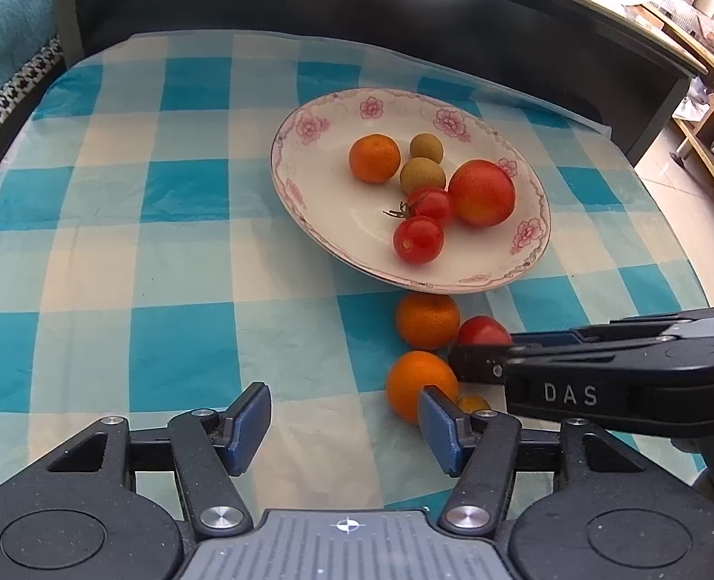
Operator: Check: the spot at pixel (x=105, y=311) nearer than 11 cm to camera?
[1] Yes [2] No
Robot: 2
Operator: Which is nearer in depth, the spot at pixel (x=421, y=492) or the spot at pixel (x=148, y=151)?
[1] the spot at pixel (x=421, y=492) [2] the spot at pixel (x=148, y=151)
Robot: 1
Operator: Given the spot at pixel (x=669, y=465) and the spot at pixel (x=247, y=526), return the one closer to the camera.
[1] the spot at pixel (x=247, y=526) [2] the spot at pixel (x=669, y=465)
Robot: 1
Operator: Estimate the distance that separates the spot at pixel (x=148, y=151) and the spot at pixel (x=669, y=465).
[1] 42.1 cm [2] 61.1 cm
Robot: 1
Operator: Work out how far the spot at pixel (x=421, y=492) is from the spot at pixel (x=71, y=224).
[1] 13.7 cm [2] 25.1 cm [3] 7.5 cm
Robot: 2
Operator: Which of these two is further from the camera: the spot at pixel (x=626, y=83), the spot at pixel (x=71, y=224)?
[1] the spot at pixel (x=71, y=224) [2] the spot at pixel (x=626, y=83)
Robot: 2
